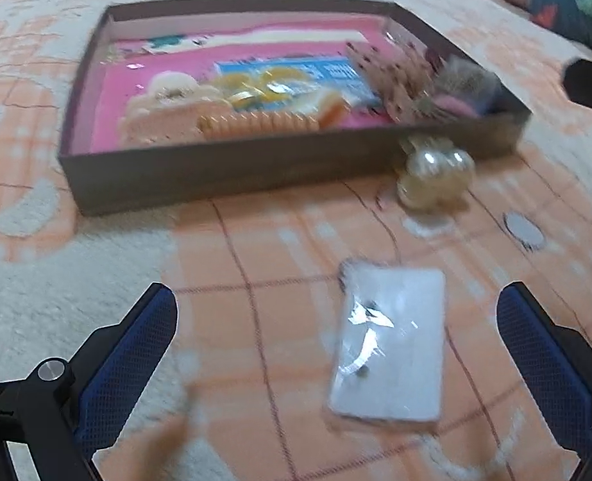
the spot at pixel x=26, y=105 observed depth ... 0.234 metres
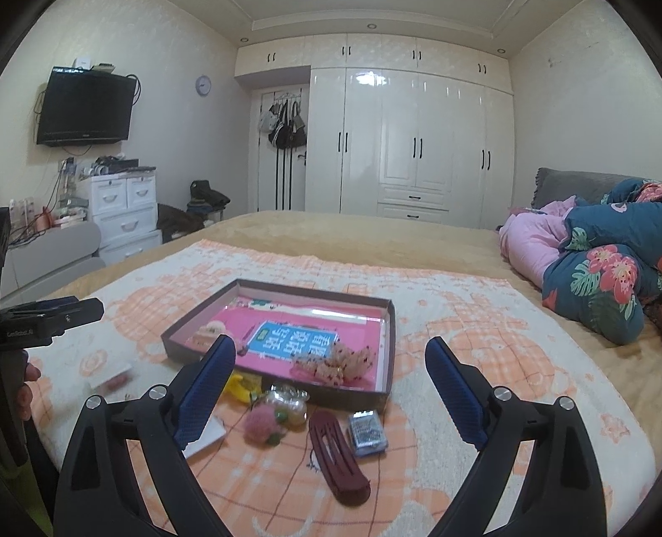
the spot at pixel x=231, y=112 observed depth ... 2.589 metres
